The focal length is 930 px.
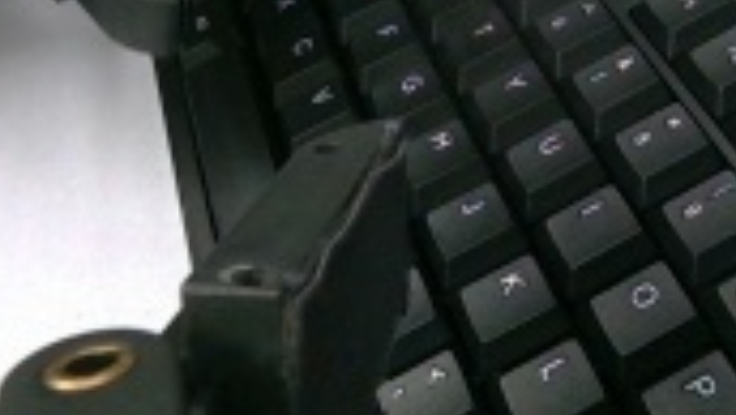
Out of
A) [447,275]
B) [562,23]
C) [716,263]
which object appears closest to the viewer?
[716,263]

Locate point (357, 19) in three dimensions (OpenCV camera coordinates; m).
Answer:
(-0.002, -0.044, 0.222)

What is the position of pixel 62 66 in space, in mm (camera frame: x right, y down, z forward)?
(-85, -41, 287)

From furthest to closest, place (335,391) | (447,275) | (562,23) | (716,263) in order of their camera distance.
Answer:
(562,23) → (447,275) → (716,263) → (335,391)

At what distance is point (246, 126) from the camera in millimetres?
216

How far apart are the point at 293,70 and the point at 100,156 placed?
0.211 feet

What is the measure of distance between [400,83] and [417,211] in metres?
0.033

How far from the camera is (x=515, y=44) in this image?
0.196 metres

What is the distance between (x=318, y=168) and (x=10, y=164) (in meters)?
0.198

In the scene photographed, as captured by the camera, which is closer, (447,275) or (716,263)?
(716,263)

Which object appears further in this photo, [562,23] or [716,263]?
[562,23]

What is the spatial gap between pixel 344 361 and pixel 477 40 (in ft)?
0.435

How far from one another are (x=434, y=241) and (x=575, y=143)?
0.032 m

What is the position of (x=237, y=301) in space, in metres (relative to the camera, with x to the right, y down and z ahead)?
(-0.009, 0.006, 0.070)

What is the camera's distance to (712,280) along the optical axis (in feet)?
0.489

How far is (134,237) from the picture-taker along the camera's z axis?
0.234 m

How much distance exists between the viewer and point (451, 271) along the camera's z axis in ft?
0.558

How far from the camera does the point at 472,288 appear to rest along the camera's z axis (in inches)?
6.48

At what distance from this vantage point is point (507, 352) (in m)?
0.157

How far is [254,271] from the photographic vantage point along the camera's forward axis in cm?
7.3

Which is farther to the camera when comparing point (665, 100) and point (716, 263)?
point (665, 100)

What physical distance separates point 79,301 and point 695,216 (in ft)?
0.464

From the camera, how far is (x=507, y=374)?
0.155 meters
